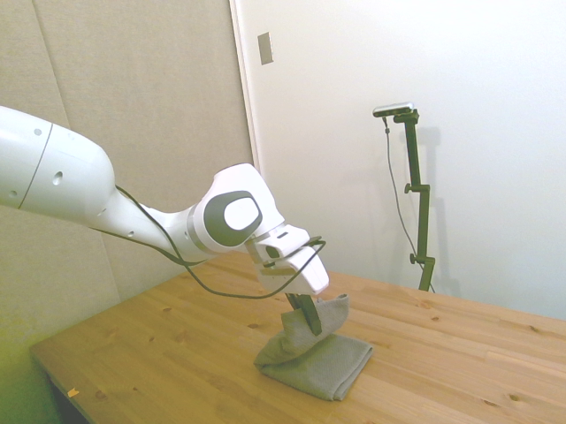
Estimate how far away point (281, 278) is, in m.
0.639
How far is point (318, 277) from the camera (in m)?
0.565
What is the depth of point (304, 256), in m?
0.568
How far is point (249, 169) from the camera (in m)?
0.608
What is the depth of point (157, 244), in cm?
58.2
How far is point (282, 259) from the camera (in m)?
0.582
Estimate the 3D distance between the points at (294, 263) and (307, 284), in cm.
4.4
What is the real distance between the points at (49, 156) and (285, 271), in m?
0.391
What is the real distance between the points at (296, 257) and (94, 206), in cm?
30.0
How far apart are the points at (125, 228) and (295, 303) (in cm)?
32.8
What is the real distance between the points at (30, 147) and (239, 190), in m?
0.283
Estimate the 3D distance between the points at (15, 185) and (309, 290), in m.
0.416
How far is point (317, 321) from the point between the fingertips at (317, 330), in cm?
2.1
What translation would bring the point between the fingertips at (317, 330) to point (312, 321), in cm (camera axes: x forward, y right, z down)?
-1.6, -1.1, -2.2
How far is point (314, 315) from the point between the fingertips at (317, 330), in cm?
3.6
